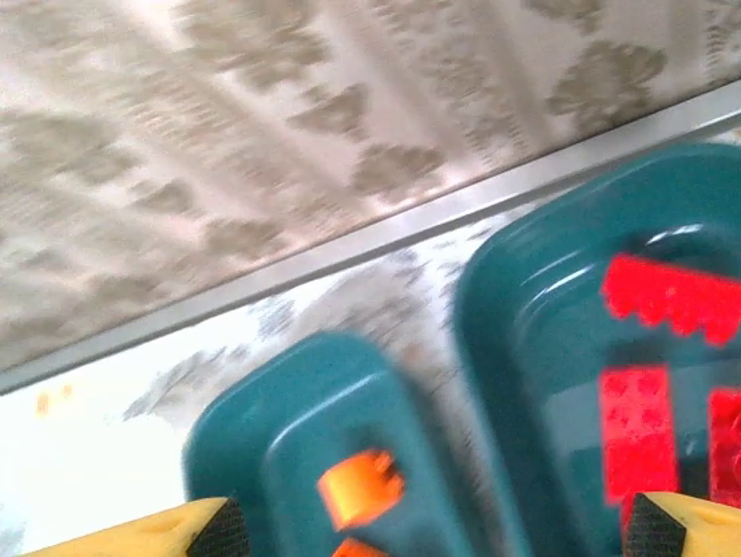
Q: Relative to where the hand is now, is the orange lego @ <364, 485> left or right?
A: left
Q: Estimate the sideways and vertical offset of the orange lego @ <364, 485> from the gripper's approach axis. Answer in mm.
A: left: 40 millimetres; down: 146 millimetres
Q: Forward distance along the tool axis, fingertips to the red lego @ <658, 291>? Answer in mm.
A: 165 millimetres
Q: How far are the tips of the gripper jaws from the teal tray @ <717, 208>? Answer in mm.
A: 235 millimetres
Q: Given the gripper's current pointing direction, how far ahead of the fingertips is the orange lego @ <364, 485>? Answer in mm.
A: 168 millimetres
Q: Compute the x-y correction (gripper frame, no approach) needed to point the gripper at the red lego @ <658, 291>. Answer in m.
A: right: 0.110 metres; down: 0.022 metres
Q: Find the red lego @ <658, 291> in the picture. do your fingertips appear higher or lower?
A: lower
